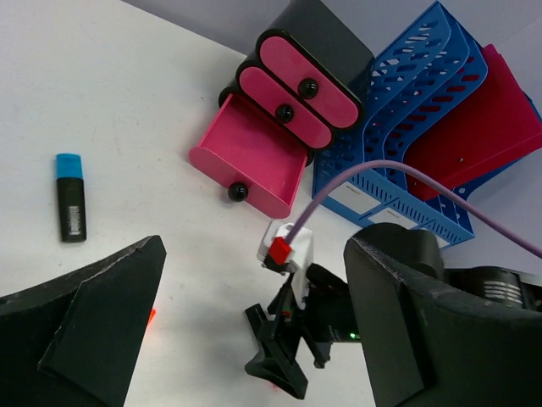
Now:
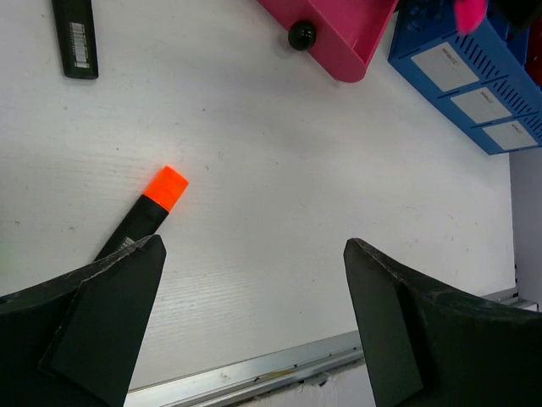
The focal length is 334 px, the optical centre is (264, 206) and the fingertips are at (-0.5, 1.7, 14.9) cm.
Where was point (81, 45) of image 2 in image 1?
[75, 220]
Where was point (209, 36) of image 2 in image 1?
[169, 201]
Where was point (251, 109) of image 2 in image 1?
[204, 248]
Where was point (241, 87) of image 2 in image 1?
[196, 233]
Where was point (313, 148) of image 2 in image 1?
[259, 271]
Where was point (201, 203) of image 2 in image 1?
[166, 328]
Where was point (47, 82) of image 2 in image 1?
[47, 247]
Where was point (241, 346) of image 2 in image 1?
out of view
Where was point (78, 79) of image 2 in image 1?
[71, 242]
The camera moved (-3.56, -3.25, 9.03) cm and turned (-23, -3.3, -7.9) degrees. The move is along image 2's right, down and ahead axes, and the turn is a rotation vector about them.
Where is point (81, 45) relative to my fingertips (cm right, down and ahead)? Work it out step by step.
Match in image 1: (75, 220)
Lens distortion: small
With the camera's turn undone = (75, 220) rotated by (23, 3.3, 7.9) degrees = (95, 55)
Disparity in x = 95 − 81 = 14 px
Pixels from centre = 95 − 264 = -169 px
Depth = (focal length × move right − pixels from centre × move ahead) / disparity = (334 × (-3.56) − (-169) × 9.03) / 14 = (-1189.04 − (-1526.07)) / 14 = 337.03 / 14 = 24.1 cm
Right of the camera ≈ -13.4 cm
Down from the camera ≈ -11.8 cm
From the fingertips = (right, down, depth) − fingertips = (-13.4, -11.8, 24.1) − (-0.5, 1.7, 14.9) = (-12.9, -13.5, 9.2) cm
Between the fingers? no
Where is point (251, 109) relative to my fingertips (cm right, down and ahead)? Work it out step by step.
Match in image 1: (204, 248)
Lens distortion: small
With the camera's turn undone = (204, 248) rotated by (23, 3.3, 7.9) degrees = (226, 104)
Disparity in x = 226 − 251 = -25 px
Pixels from centre = 226 − 264 = -38 px
Depth = (focal length × move right − pixels from centre × move ahead) / disparity = (334 × (-3.56) − (-38) × 9.03) / (-25) = (-1189.04 − (-343.14)) / (-25) = -845.9 / (-25) = 33.8 cm
Right of the camera = (x − centre x) × depth / focal length = (251 − 264) × 33.8 / 334 = -1.3 cm
Down from the camera = (y − centre y) × depth / focal length = (109 − 206) × 33.8 / 334 = -9.8 cm
From the fingertips = (right, down, depth) − fingertips = (-1.3, -9.8, 33.8) − (-0.5, 1.7, 14.9) = (-0.8, -11.5, 18.9) cm
Between the fingers? no
